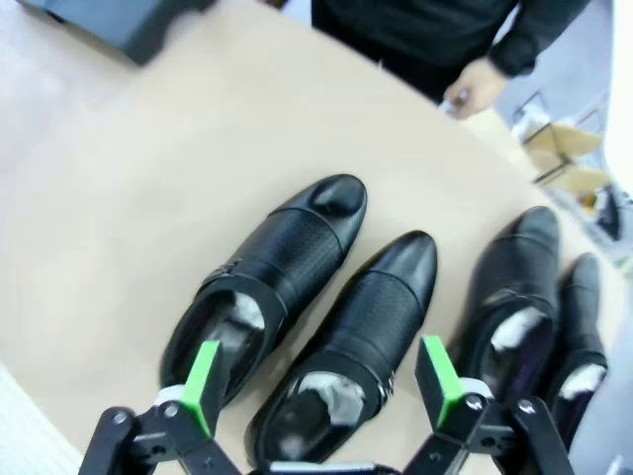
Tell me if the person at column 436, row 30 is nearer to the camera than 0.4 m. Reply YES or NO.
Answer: NO
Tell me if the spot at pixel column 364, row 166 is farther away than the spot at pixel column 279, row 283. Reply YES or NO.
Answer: YES
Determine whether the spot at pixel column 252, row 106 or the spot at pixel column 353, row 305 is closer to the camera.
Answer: the spot at pixel column 353, row 305
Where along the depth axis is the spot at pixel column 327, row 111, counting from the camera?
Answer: 0.400 m
